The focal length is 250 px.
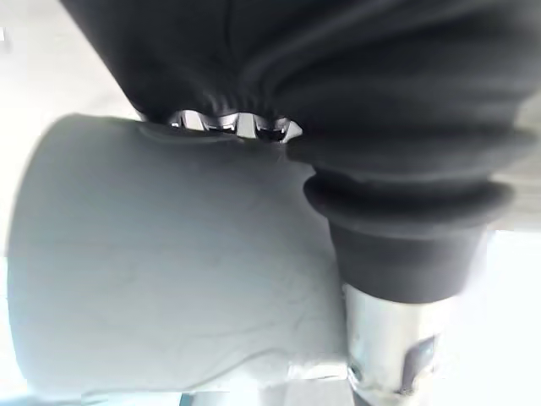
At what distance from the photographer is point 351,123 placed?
1.92 inches

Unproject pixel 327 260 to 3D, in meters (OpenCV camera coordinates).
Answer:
(0.014, 0.014, 0.074)

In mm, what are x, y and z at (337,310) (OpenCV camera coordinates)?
(16, 28, 71)

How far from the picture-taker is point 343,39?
0.040m

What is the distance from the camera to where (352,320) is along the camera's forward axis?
6.9cm

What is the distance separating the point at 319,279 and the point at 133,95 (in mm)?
81

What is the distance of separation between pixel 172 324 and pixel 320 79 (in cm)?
6.3

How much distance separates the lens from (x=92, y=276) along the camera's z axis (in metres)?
0.060

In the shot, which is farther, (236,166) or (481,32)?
(236,166)

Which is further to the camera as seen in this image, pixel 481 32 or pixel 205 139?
pixel 205 139

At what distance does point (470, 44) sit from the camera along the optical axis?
36 mm

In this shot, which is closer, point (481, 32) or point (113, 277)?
point (481, 32)

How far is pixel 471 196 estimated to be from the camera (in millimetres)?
49

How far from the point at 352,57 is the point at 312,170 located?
0.040 metres

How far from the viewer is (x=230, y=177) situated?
73 millimetres

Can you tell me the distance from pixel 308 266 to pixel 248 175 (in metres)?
0.031

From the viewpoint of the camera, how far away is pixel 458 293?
2.40 inches

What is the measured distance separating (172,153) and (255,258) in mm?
38

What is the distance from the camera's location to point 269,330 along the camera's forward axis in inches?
2.61

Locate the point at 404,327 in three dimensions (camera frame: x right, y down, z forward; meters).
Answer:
(0.030, 0.028, 0.062)

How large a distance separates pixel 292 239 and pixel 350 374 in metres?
0.043
